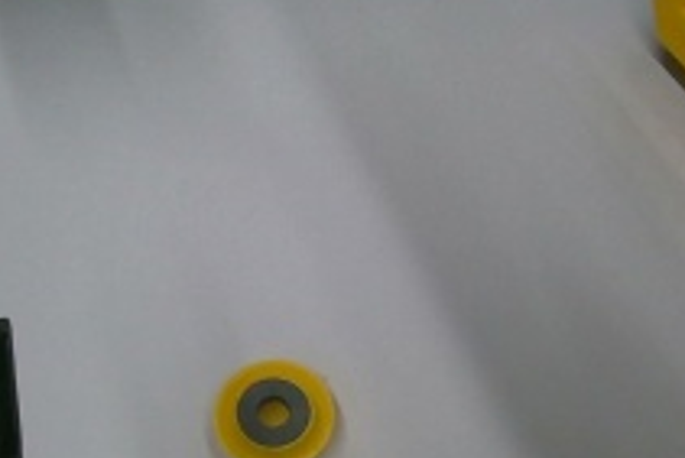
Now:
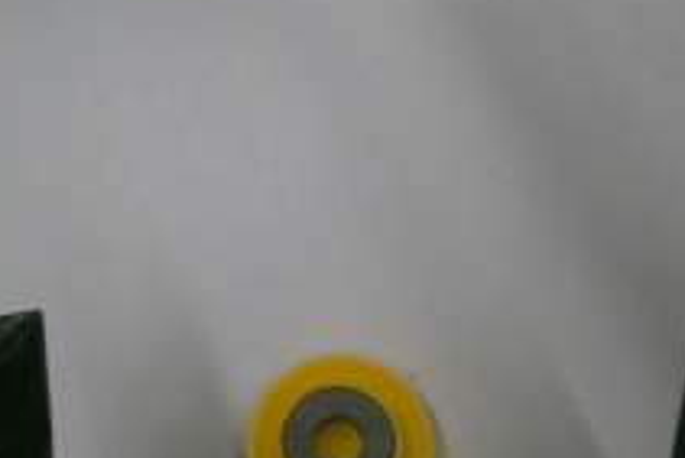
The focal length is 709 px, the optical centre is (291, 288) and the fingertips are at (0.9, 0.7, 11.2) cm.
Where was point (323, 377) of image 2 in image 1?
[264, 373]
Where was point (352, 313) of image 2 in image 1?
[285, 334]
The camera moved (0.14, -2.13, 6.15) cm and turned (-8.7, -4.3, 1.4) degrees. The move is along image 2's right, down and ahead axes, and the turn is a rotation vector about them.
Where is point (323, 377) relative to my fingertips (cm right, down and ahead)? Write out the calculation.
Same point in image 1: (264, 373)
Lens distortion: small
Corrected for the turn = (264, 373) rotated by (8.7, 4.3, -1.4) degrees = (318, 265)
Disparity in y = 265 - 377 = -112 px
Pixels from centre = 265 - 288 = -23 px
Depth = (focal length × move down - pixels from centre × move ahead) / disparity = (709 × (-2.13) - (-23) × 6.15) / (-112) = (-1510.17 - (-141.45)) / (-112) = -1368.72 / (-112) = 12.2 cm
Right of the camera = (x - centre x) × depth / focal length = (323 - 291) × 12.2 / 709 = 0.6 cm
Down from the camera = (y - centre y) × depth / focal length = (377 - 288) × 12.2 / 709 = 1.5 cm
Offset = (right, down, depth) - fingertips = (0.6, 1.5, 12.2) - (0.9, 0.7, 11.2) = (-0.3, 0.8, 1.0) cm
Between the fingers? maybe
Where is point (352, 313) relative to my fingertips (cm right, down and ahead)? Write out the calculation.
Same point in image 1: (285, 334)
Lens distortion: small
Corrected for the turn = (285, 334) rotated by (8.7, 4.3, -1.4) degrees = (338, 226)
Disparity in y = 226 - 313 = -87 px
Pixels from centre = 226 - 288 = -62 px
Depth = (focal length × move down - pixels from centre × move ahead) / disparity = (709 × (-2.13) - (-62) × 6.15) / (-87) = (-1510.17 - (-381.3)) / (-87) = -1128.87 / (-87) = 13.0 cm
Right of the camera = (x - centre x) × depth / focal length = (352 - 291) × 13.0 / 709 = 1.1 cm
Down from the camera = (y - centre y) × depth / focal length = (313 - 288) × 13.0 / 709 = 0.5 cm
Offset = (right, down, depth) - fingertips = (1.1, 0.5, 13.0) - (0.9, 0.7, 11.2) = (0.2, -0.2, 1.8) cm
Between the fingers? no
